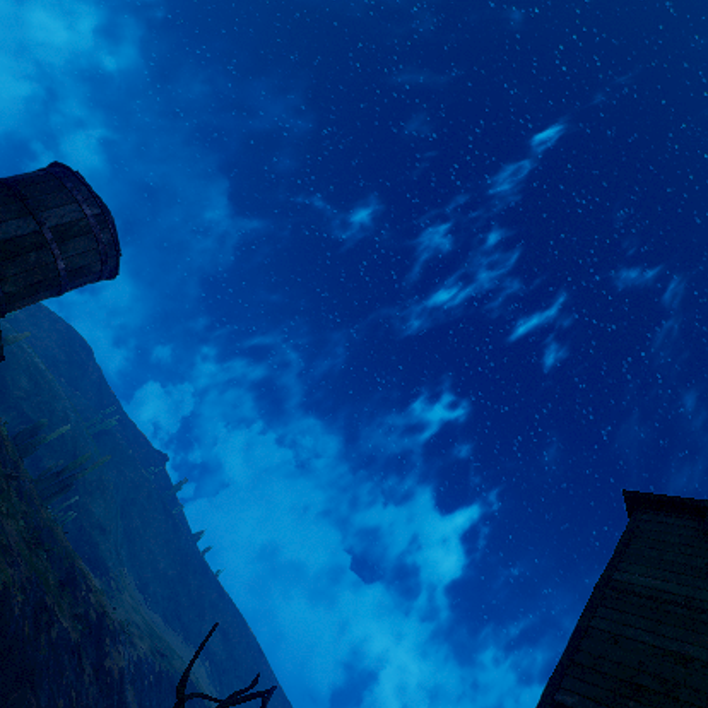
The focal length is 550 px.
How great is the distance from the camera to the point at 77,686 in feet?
75.4

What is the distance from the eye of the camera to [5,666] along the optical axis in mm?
18717

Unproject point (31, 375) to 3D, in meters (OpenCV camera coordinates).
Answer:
(-32.05, 2.40, 57.62)

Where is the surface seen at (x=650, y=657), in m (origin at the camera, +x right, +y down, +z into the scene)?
(4.00, 4.08, 6.82)

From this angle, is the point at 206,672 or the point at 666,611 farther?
the point at 206,672

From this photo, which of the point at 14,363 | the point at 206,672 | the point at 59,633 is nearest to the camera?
the point at 59,633

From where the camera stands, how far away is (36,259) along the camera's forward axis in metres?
11.5

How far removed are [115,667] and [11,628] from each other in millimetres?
10530

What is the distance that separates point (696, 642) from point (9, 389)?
5967 centimetres

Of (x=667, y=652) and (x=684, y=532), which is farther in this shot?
(x=684, y=532)

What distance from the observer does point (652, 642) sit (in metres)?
6.99

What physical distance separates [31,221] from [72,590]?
23.7 m

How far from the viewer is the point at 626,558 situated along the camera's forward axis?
848 centimetres

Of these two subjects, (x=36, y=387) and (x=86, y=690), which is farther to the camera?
(x=36, y=387)

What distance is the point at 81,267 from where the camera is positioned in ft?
40.2

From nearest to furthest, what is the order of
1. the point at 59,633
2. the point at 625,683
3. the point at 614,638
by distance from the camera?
the point at 625,683
the point at 614,638
the point at 59,633

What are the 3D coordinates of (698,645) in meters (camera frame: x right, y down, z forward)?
(4.59, 3.88, 6.70)

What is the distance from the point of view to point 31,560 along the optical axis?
23528mm

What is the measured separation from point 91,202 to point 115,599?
47.9 metres

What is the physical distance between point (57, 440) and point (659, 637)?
58377mm

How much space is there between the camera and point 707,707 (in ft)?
19.6

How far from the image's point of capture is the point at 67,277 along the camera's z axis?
39.9 ft

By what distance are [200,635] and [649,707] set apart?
8185 centimetres
